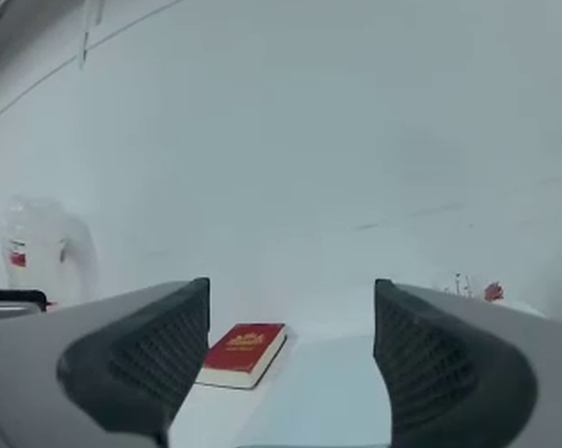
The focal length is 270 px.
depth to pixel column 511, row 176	63cm.
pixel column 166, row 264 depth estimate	96cm.
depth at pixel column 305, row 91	77cm.
